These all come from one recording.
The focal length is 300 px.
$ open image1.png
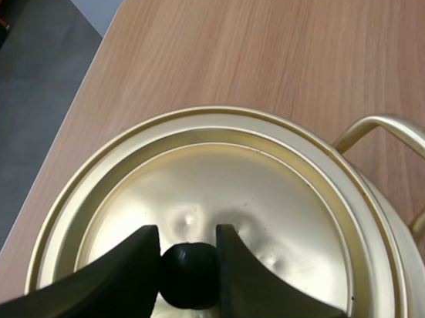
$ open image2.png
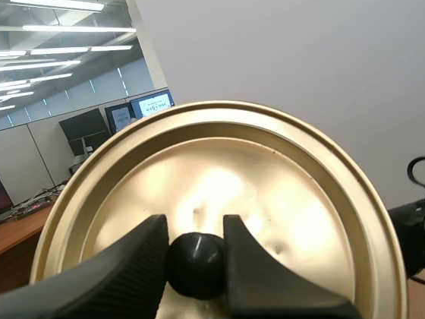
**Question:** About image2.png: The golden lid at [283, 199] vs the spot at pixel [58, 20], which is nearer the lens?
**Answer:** Should be the golden lid at [283, 199].

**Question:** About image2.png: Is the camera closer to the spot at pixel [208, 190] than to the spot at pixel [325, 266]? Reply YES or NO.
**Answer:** NO

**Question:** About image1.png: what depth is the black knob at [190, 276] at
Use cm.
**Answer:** Maybe 11.5 centimetres.

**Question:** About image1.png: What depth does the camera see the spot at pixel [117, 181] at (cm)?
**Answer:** 16.5 centimetres from the camera.

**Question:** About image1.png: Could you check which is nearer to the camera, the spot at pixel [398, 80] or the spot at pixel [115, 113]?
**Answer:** The closer one is the spot at pixel [398, 80].

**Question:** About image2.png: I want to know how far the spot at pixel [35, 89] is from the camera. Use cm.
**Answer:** Roughly 428.6 centimetres.

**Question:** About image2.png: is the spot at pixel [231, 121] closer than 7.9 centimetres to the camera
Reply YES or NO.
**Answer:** NO

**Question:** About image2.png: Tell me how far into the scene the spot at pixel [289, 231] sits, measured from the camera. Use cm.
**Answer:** Depth: 13.8 centimetres.

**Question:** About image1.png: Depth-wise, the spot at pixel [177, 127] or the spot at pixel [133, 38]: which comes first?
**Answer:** The spot at pixel [177, 127], I think.

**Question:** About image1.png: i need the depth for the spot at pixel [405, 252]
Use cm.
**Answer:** It's roughly 11.7 centimetres from the lens.

